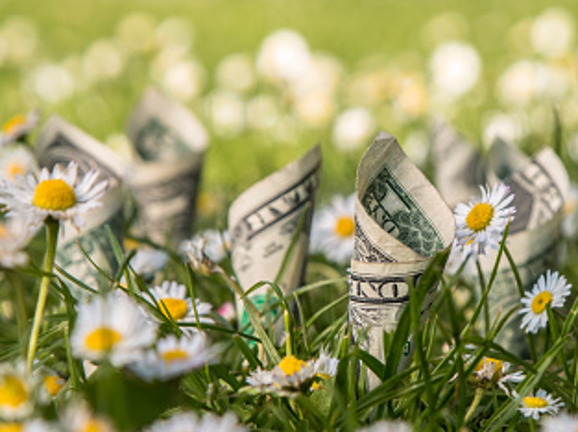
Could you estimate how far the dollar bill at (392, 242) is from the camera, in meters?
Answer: about 0.326 meters
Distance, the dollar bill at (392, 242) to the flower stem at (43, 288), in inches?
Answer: about 3.1 inches
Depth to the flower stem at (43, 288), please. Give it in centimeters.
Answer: about 32.3 centimeters
